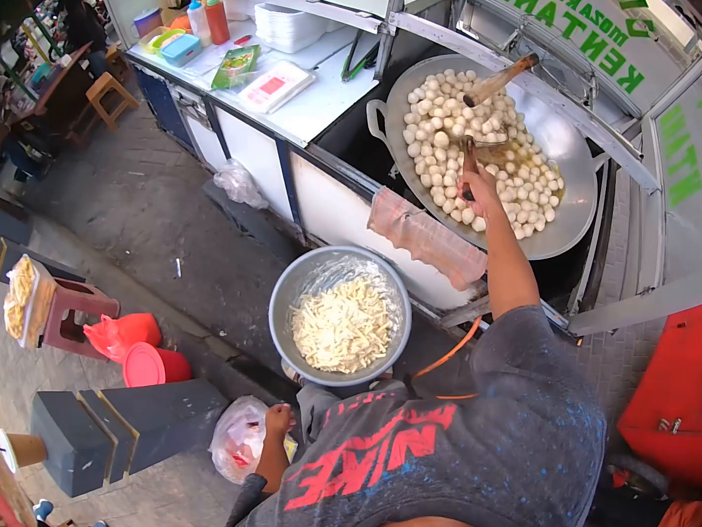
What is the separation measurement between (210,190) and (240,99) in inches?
19.08

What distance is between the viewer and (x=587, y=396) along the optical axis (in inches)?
7.34

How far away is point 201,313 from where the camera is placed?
1525mm

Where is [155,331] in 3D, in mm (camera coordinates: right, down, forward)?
(-927, 323, 1187)

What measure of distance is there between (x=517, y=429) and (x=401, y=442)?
121 mm

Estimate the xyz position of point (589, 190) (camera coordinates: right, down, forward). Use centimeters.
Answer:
(72.8, -22.3, 69.3)

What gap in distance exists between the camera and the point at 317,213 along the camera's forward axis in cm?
103.8

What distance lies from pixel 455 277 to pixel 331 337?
0.460 metres

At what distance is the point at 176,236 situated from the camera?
65.46 inches

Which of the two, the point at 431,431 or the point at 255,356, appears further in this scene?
the point at 255,356

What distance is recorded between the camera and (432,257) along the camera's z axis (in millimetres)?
692

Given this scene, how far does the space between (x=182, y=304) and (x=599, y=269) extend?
75.18 inches

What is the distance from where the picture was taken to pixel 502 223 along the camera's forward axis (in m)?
0.498

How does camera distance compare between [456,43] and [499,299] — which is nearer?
[499,299]

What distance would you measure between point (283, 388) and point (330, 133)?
3.743ft

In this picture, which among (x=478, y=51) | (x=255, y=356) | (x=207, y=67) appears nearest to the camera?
(x=478, y=51)

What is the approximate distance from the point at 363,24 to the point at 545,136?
700mm

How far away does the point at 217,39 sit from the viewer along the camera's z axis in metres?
0.791

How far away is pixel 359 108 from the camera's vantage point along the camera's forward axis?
0.759 meters

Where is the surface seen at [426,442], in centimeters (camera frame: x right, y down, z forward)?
(7.1, 17.5, 25.1)

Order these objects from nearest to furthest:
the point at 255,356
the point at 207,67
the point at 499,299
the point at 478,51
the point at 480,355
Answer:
the point at 480,355, the point at 499,299, the point at 478,51, the point at 207,67, the point at 255,356

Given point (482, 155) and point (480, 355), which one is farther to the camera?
point (482, 155)

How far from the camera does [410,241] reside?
0.695 meters
